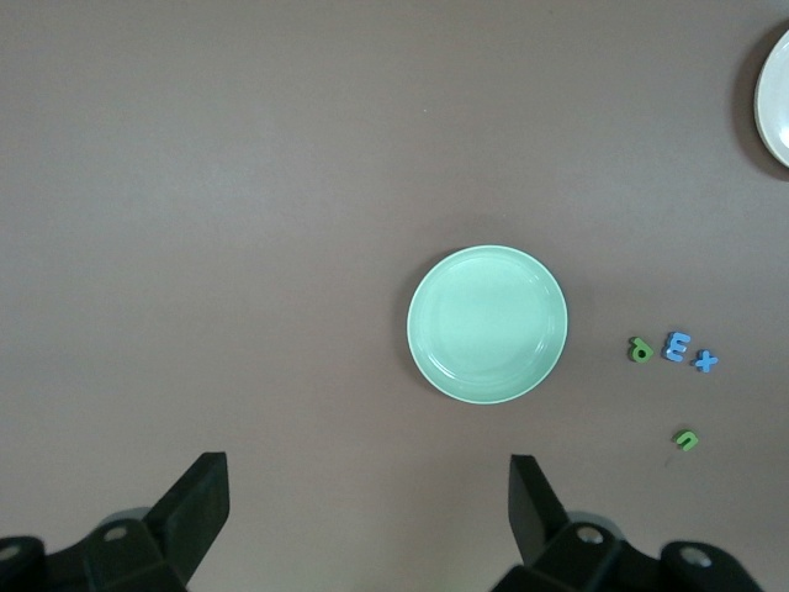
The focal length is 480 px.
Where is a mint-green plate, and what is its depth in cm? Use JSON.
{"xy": [488, 308], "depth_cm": 60.7}
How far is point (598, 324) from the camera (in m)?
0.623
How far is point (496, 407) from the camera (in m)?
0.634
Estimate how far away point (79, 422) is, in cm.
61.7
